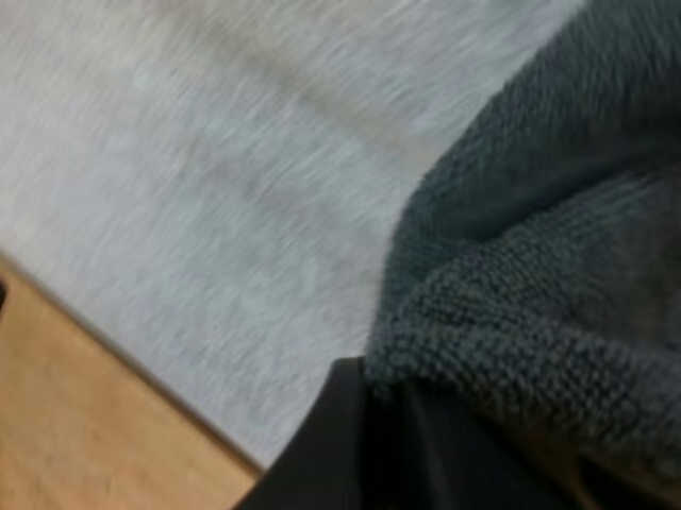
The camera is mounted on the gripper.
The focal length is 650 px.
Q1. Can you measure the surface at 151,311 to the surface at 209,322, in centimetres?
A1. approx 2.9 centimetres

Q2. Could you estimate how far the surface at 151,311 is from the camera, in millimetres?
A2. Approximately 271 millimetres.

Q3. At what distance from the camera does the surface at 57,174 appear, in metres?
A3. The camera is 0.284 metres from the surface at 57,174.

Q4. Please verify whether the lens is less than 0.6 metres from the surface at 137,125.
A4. yes

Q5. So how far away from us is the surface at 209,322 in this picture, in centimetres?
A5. About 25.9 centimetres.

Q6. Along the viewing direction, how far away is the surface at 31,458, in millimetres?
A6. About 312 millimetres from the camera.

